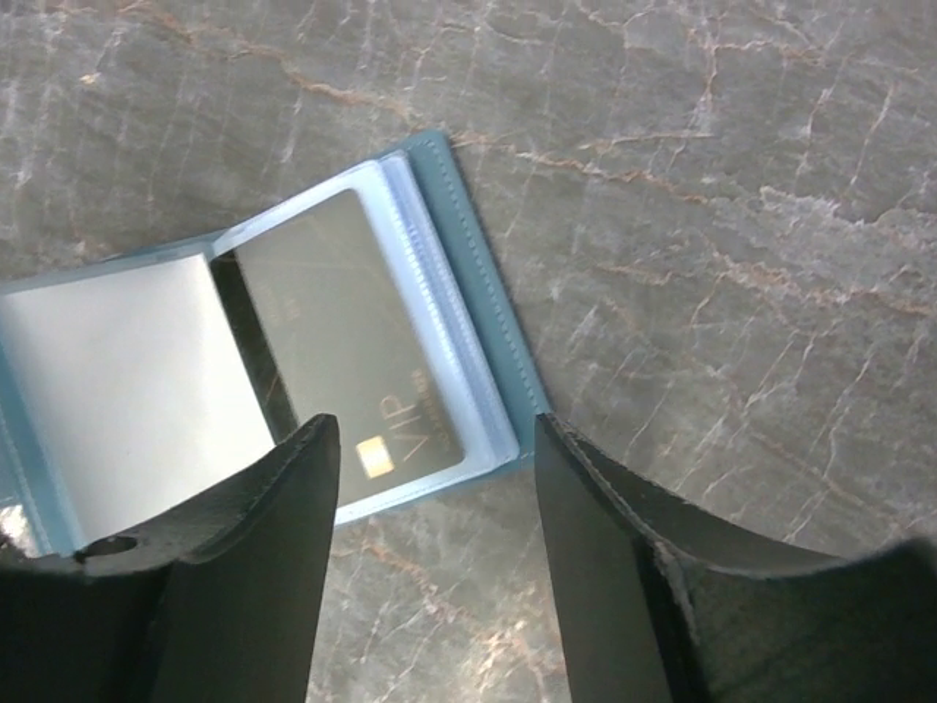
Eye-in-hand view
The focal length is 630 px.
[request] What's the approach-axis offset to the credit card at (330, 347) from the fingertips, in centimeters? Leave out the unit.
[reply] 3.9
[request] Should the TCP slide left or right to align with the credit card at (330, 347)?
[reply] left
